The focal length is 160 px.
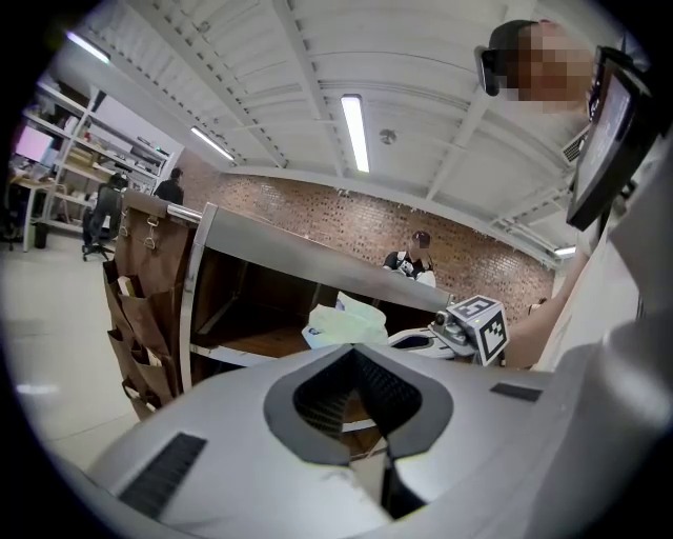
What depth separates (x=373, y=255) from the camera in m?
2.560

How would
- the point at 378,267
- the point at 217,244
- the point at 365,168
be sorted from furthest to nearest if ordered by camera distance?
the point at 365,168 > the point at 378,267 > the point at 217,244

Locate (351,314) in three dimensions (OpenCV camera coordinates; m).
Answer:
(0.014, 0.067, 0.215)

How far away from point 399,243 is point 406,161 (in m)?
1.310

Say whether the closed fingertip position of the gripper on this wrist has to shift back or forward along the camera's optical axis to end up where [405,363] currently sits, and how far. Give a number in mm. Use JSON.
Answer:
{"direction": "back", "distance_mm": 36}

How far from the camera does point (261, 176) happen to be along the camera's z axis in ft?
10.296

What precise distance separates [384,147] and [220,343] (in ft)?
8.879

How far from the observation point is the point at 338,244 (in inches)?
104.90

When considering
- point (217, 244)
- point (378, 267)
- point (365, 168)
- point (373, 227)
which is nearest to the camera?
point (217, 244)

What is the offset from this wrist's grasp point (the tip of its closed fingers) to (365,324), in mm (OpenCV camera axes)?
(23, 23, 89)

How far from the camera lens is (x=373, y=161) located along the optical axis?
2.369 m

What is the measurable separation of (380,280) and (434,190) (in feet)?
8.582

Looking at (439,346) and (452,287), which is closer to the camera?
(439,346)

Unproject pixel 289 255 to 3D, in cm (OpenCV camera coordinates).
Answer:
(-10.1, -2.2, 30.1)

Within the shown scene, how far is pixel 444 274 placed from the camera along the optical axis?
91.79 inches

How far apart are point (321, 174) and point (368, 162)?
1.267 metres

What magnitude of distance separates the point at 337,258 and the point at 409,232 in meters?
2.530

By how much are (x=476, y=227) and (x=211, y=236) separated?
3.411 m

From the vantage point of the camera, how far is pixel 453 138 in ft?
4.287

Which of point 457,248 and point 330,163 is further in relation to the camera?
point 330,163

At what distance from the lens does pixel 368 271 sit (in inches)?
14.36

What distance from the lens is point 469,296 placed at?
221.1cm

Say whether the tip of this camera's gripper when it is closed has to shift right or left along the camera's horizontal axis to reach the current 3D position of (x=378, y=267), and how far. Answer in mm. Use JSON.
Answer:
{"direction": "right", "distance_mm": 79}

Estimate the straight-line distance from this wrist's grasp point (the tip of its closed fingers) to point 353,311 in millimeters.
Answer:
109

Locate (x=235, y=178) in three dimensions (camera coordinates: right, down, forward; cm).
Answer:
(-269.9, -223.1, 327.3)

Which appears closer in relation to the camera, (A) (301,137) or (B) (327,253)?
(B) (327,253)

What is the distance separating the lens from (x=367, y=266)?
361 mm
